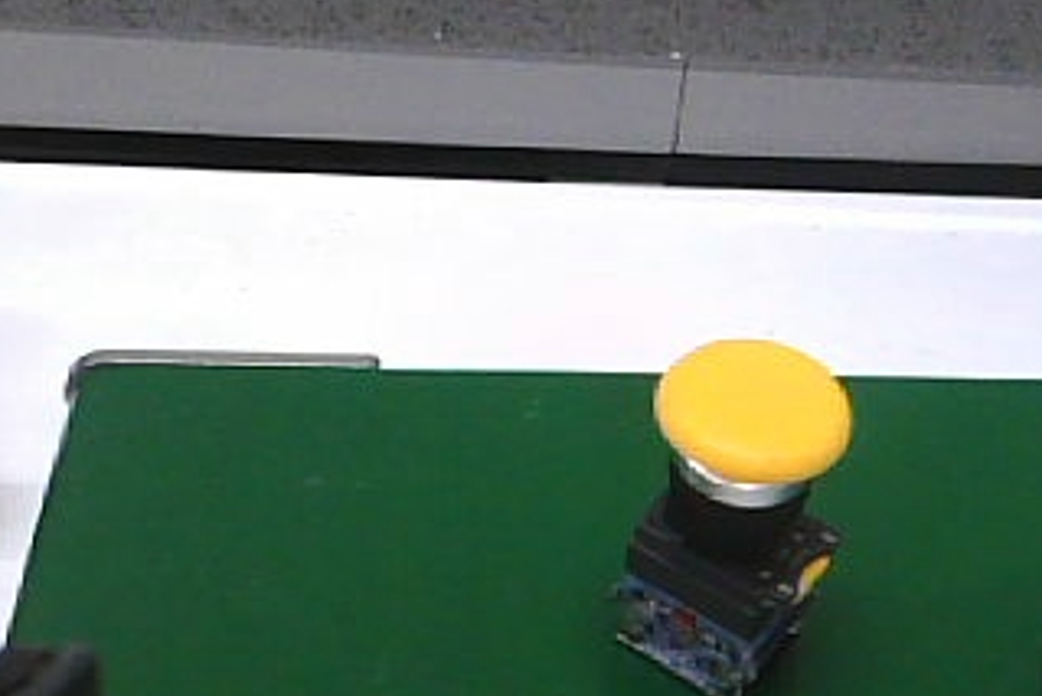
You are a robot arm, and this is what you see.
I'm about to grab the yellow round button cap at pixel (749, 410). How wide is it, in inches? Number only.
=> 1.4
